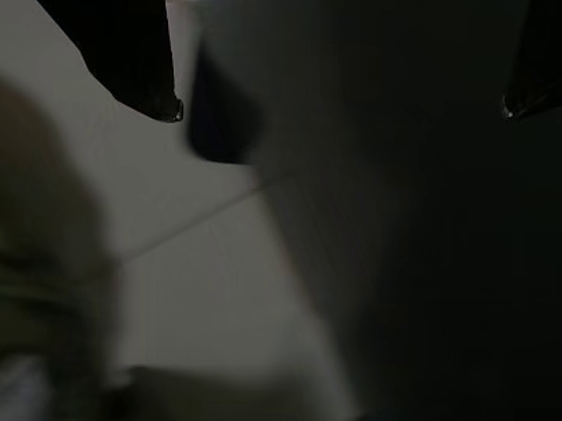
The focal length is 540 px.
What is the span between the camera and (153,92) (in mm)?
98

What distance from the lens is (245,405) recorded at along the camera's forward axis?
87.9cm

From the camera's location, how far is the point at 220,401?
88.2 centimetres

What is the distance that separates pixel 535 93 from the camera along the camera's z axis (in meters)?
0.10

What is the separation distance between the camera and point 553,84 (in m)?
0.09

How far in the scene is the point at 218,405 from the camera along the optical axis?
88.3 cm

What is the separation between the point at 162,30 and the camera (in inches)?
3.66

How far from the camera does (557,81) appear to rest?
3.58 inches
